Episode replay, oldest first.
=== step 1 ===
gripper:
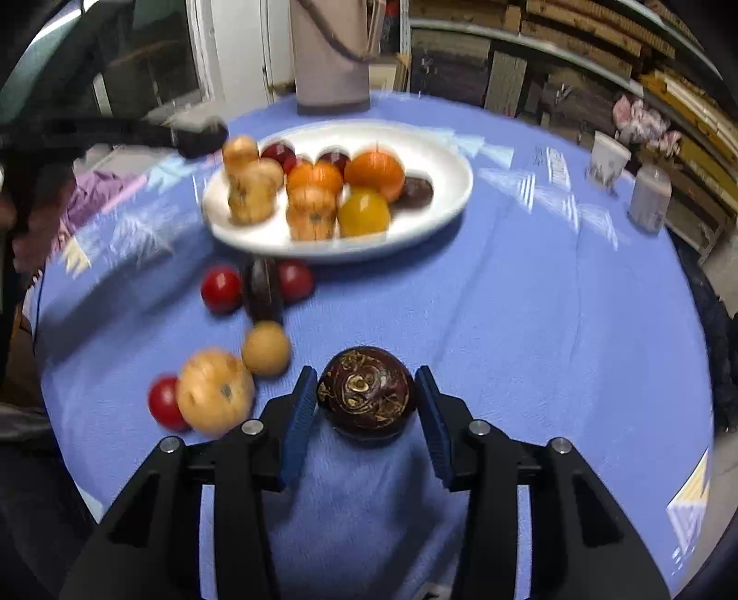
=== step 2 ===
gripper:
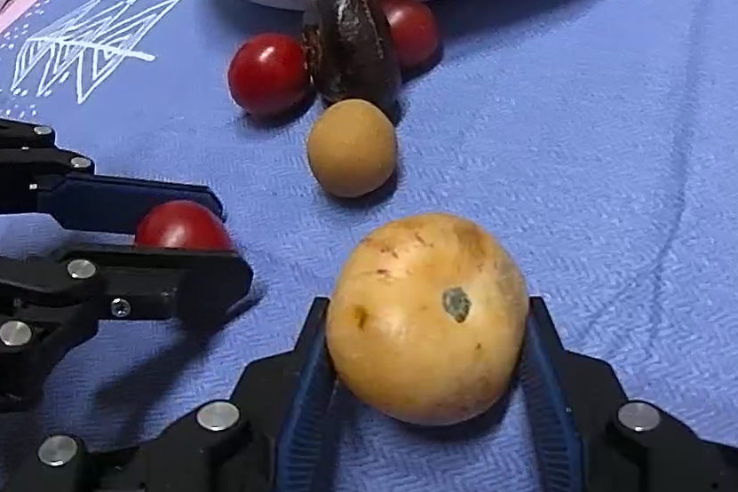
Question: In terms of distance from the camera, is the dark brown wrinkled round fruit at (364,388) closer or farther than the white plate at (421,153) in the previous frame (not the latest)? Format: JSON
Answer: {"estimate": "closer"}

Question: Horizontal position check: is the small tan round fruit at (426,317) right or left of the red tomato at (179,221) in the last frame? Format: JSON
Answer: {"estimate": "right"}

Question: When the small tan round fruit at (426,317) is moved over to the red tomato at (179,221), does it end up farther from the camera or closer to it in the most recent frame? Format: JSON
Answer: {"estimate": "farther"}

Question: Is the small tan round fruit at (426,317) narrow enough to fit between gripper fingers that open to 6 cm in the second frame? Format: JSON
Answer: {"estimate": true}

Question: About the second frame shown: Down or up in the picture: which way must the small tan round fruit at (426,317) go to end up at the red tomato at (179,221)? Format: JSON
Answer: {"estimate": "up"}

